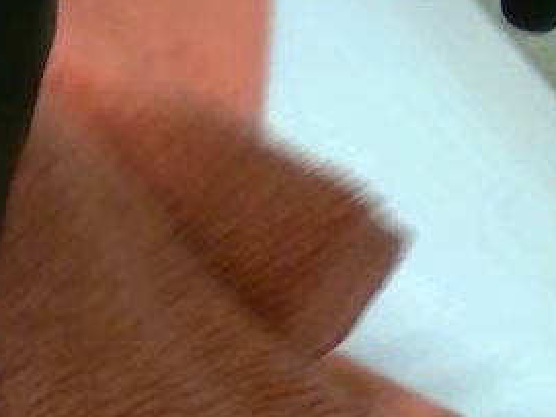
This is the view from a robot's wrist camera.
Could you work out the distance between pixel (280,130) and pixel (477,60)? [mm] Roughly 306 mm in a straight line.
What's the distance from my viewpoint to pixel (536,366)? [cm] Approximately 37.3 cm.
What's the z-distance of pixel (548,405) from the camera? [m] It's roughly 0.356 m from the lens.
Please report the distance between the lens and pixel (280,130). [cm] Depth: 40.3 cm.
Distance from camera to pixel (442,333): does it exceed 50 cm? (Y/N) N
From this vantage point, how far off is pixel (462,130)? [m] Maybe 0.531 m.
